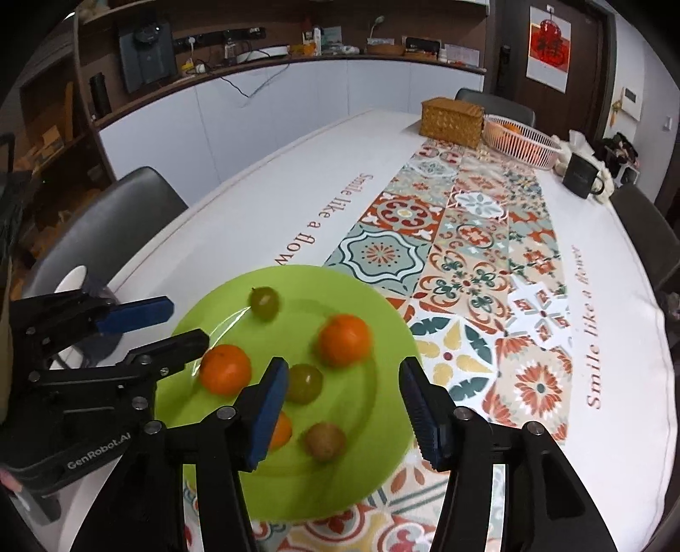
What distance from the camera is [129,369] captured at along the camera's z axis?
8.3 cm

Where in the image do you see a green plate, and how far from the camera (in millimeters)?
(204, 306), 224 millimeters

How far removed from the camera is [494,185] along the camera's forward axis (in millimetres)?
404

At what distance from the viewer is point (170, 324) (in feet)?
0.774

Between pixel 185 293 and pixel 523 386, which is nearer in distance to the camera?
pixel 523 386

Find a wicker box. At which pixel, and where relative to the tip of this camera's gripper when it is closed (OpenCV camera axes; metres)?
(451,116), offset (0.262, -0.469, 0.368)

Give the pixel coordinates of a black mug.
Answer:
[580,178]

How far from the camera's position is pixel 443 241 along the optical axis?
0.983ft

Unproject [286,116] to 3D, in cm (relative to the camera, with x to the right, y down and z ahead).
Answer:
(-28.6, -86.9, 106.0)

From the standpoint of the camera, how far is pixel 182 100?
592 mm

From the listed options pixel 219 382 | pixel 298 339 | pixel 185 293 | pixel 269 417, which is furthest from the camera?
pixel 185 293

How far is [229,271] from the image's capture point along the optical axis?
0.282m

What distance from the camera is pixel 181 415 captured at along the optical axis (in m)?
0.163

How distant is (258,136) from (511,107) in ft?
3.647

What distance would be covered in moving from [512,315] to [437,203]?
203mm

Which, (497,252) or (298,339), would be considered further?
(497,252)

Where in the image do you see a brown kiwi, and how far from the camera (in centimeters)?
[324, 440], 14.3 centimeters

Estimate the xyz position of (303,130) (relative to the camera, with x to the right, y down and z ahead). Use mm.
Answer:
(-221, -880, 1213)

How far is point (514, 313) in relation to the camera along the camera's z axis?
229mm

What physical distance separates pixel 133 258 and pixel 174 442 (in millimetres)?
380

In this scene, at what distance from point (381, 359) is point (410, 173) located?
1.184 feet
